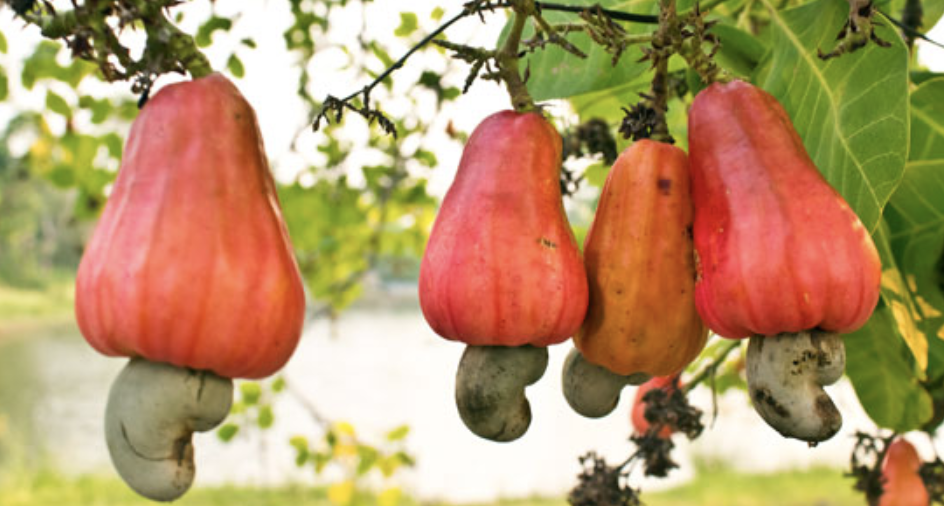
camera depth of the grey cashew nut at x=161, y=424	36.5 cm.
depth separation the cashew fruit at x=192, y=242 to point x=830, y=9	8.5 cm.
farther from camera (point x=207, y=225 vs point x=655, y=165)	Point x=655, y=165.
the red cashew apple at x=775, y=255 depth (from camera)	38.4 cm.
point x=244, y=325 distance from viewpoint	36.7 cm.
